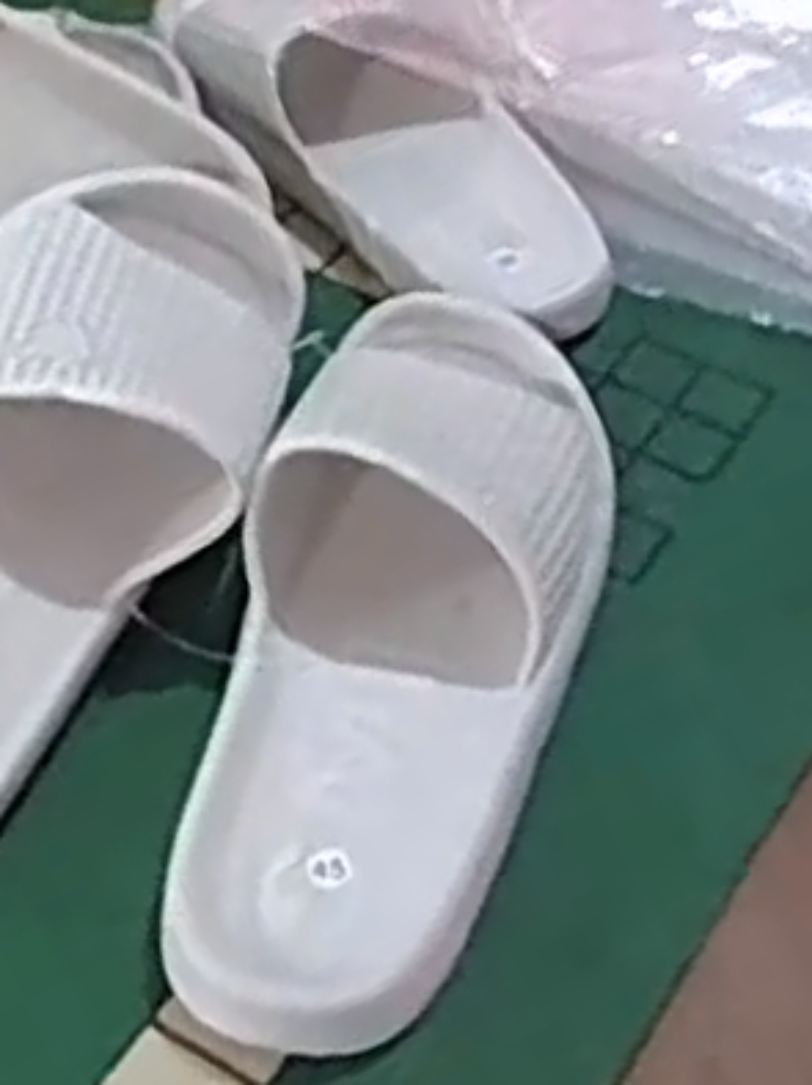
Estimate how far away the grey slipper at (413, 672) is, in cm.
61.3
